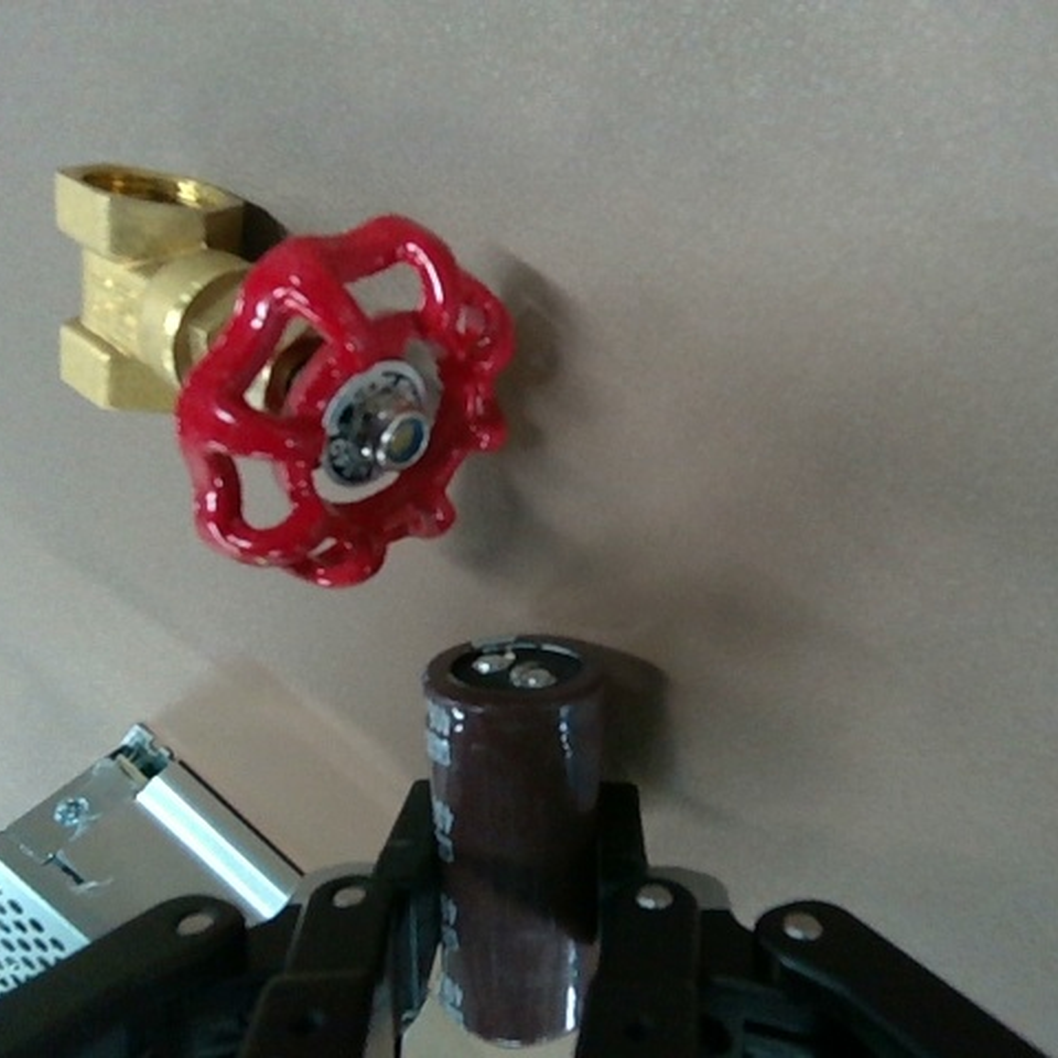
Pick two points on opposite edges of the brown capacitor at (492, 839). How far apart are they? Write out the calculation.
Physical span: about 2.5 cm
Edge pixels: (437, 839), (594, 839)
Span in the image = 594 - 437 = 157 px
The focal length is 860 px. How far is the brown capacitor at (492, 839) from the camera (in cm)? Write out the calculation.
Distance from the camera = focal length * physical span / span in the image = 860 * 2.5 / 157 = 13.7 cm
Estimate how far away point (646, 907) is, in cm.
11.5
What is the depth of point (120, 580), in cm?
18.7
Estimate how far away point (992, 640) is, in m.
0.124
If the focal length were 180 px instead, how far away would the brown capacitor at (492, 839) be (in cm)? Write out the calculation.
Distance from the camera = focal length * physical span / span in the image = 180 * 2.5 / 157 = 2.9 cm
